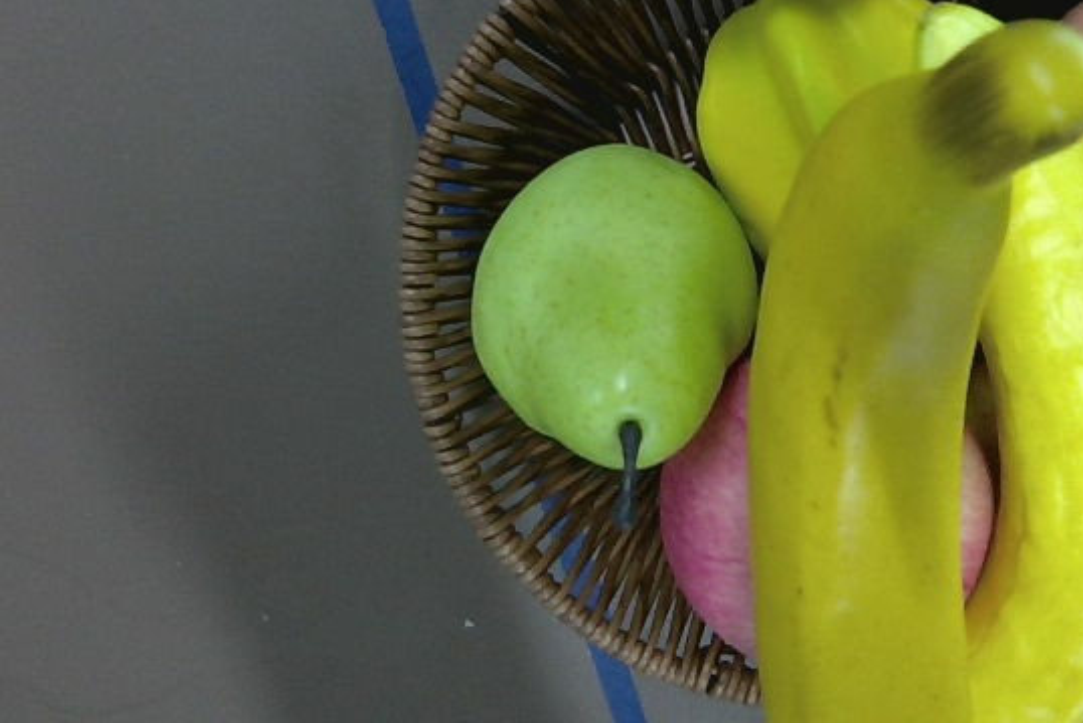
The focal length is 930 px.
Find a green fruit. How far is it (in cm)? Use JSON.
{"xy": [614, 278], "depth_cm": 20.2}
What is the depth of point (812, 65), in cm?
21.0
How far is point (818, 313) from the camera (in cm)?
16.4
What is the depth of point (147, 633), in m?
0.291
